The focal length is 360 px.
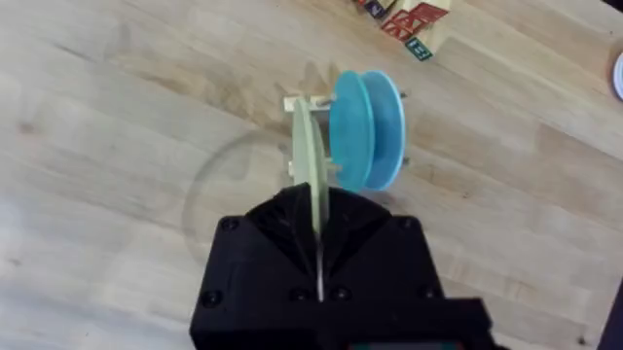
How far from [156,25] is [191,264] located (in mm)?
251

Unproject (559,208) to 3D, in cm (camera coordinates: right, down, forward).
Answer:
(32.3, 5.1, 47.2)

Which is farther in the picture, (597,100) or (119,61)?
(597,100)

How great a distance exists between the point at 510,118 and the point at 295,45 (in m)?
0.283

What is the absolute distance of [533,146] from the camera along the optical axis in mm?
458

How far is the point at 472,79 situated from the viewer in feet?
1.425

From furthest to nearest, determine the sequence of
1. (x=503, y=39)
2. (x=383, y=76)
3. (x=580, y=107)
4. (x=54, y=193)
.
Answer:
(x=580, y=107), (x=503, y=39), (x=54, y=193), (x=383, y=76)

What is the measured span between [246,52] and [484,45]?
286 mm

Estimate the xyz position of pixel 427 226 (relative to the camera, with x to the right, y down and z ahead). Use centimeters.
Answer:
(13.6, 6.9, 43.5)

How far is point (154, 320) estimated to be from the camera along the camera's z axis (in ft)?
1.236

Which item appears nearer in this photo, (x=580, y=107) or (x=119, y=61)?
(x=119, y=61)

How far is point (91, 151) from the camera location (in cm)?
35.5

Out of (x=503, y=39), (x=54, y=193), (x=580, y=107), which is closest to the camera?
(x=54, y=193)

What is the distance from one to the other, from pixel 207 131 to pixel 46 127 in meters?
0.151

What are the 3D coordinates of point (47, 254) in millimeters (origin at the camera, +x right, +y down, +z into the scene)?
(-266, 84, 353)

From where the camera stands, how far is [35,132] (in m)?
0.344

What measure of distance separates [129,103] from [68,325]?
23.4 centimetres

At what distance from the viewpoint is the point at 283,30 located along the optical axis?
15.17 inches

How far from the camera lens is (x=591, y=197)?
0.481 metres

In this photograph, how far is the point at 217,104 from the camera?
376 millimetres

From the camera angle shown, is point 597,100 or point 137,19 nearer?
point 137,19

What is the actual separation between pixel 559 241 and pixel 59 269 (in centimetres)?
59.3

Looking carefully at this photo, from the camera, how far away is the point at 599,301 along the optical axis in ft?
1.623
